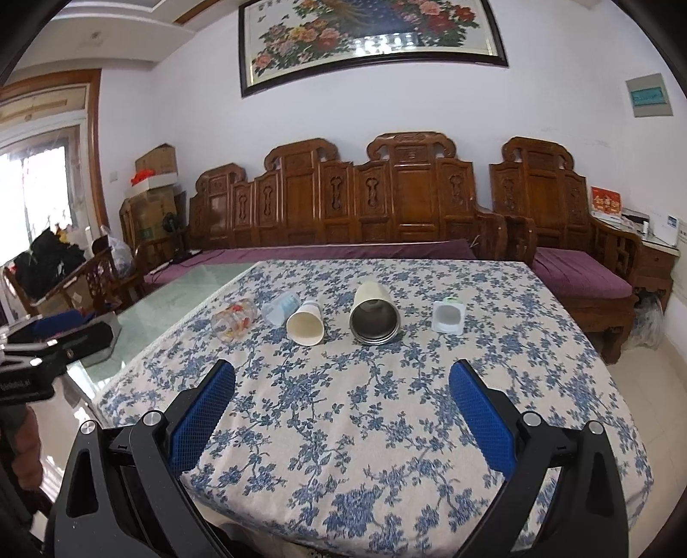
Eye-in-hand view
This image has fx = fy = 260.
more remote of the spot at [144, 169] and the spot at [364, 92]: the spot at [144, 169]
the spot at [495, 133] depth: 1.16 m
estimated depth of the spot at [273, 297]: 0.71 m
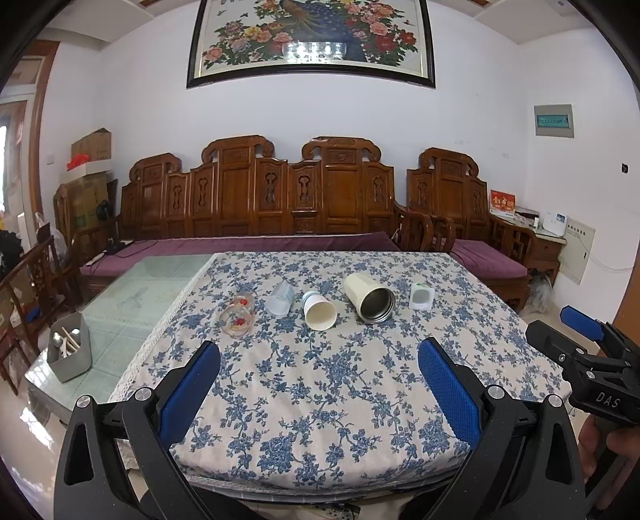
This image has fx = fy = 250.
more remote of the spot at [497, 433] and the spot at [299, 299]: the spot at [299, 299]
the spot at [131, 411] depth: 0.05 m
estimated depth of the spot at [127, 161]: 1.42 m
